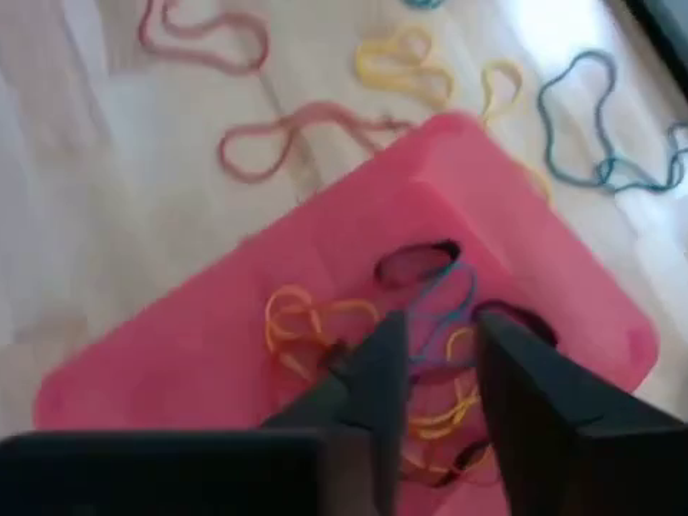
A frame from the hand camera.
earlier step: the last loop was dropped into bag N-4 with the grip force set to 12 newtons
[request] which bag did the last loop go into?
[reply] the last loop went into bag N-4.
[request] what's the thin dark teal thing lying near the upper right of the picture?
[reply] a loop that looks like a rubber band
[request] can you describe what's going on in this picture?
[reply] a dark gripper is reaching over a pink container that holds some yellow, blue and dark stretchy-looking loops. more loops in red, yellow and dark teal are scattered on the pale surface around it. the whole shot is pretty blurry.
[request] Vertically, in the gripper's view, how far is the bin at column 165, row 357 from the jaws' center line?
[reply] 0.086 metres down.
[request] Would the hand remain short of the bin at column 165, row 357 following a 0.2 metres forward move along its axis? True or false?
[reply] False.
